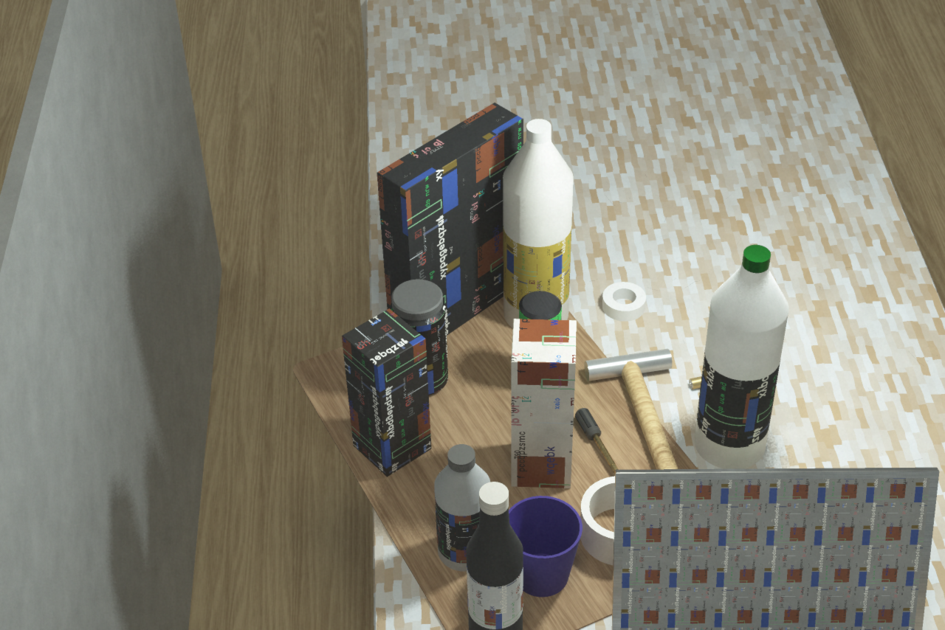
So how far away from us is point (703, 496) in this picture, in m?
Answer: 1.61
So how far away from us is point (169, 2) in this picture, in m?
Answer: 2.61
So how far away from us is the box near (542, 402) in this picture, in m?
Answer: 1.75
So how far away from us is the bottle near (537, 221) in this picture, in m?
Answer: 1.91
So how far away from us is point (627, 380) in this picture, in m?
Answer: 1.95
So how far away from us is point (449, 530) in this picture, in m?
Answer: 1.71
How far away from the viewer does point (514, 619) sit, in m?
Answer: 1.66
